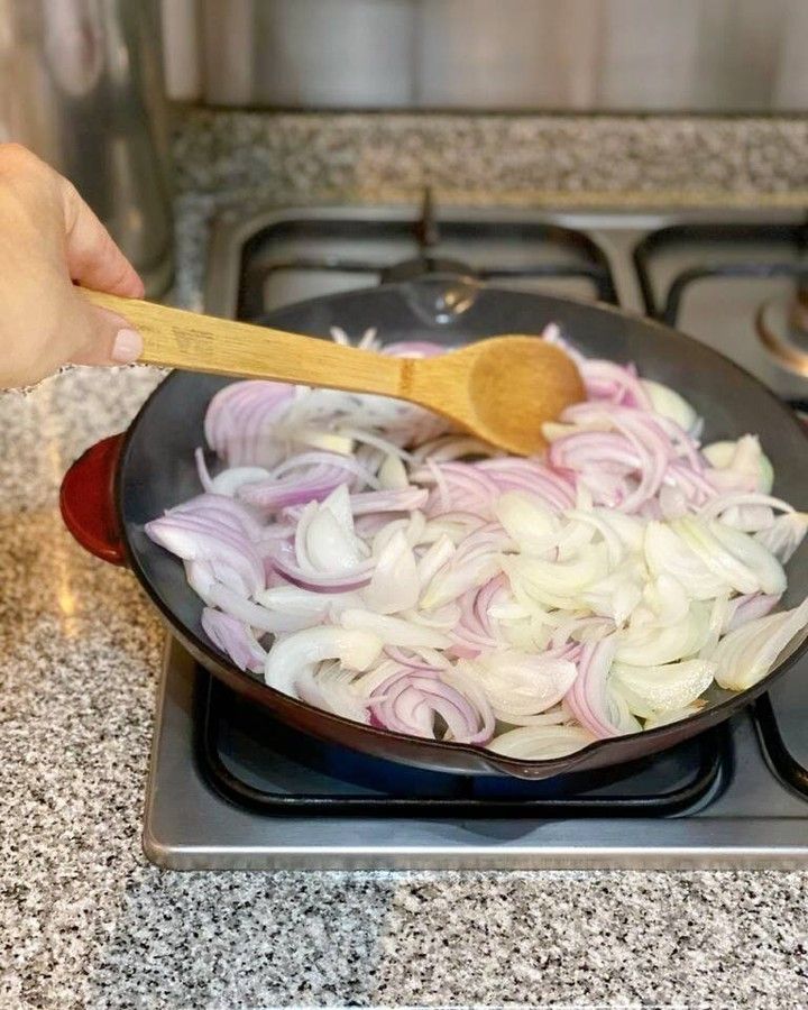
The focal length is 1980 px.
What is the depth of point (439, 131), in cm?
129.4
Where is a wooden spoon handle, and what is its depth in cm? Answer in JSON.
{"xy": [250, 349], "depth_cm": 89.1}
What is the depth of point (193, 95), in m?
1.291
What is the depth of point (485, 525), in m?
0.955
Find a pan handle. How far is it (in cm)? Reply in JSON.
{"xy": [94, 501], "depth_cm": 90.3}
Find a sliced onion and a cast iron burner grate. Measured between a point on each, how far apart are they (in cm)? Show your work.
Sliced onion: pixel (314, 652), depth ≈ 85.8 cm
Cast iron burner grate: pixel (406, 789), depth ≈ 85.8 cm
Gap in the image plane ≈ 7.1 cm
Depth gap = 85.8 - 85.8 = 0.0 cm
Total distance = √(gap in the image plane² + depth gap²) = √(7.1² + 0.0²) = 7.1 cm
